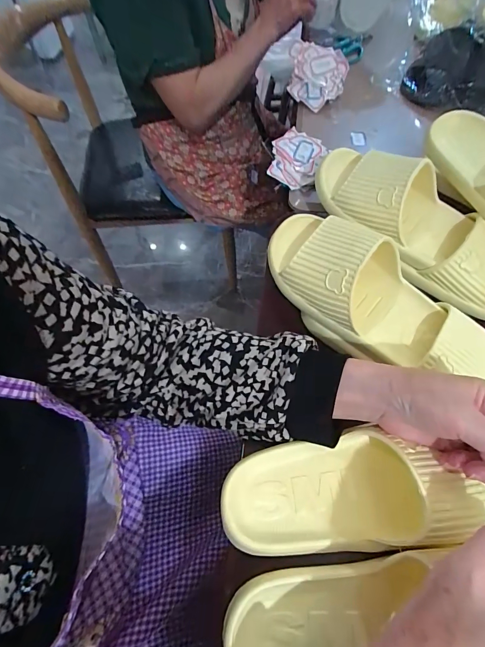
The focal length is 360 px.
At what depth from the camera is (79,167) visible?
181.6 centimetres

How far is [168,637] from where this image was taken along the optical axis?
1.486 ft

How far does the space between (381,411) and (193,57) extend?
70.0 centimetres

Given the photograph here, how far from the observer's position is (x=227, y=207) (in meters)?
0.899

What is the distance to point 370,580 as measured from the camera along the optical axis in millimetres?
269

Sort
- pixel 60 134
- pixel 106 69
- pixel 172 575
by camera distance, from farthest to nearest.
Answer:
pixel 106 69 → pixel 60 134 → pixel 172 575

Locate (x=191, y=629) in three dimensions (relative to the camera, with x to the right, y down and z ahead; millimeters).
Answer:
(-60, 381, 464)

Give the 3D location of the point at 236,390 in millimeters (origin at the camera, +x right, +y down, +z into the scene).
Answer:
(-3, 58, 315)

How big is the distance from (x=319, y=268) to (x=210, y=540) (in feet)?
1.380

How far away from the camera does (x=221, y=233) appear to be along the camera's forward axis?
1.441 meters

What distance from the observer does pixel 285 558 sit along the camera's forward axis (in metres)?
0.295

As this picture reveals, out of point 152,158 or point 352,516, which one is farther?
point 152,158

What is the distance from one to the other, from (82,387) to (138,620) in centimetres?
32.9

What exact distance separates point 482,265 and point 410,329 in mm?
122

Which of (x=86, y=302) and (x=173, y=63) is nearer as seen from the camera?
(x=86, y=302)

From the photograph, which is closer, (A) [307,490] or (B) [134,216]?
(A) [307,490]

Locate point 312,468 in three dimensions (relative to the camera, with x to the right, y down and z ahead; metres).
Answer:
(0.065, 0.131, 0.319)

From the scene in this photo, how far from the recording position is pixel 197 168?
34.11 inches

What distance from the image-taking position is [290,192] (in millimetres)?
521

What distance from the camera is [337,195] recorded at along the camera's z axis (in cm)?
42.9

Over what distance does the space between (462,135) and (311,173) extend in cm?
20.2

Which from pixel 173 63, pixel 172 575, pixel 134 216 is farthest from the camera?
pixel 134 216

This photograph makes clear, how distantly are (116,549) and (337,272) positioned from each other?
0.386 meters
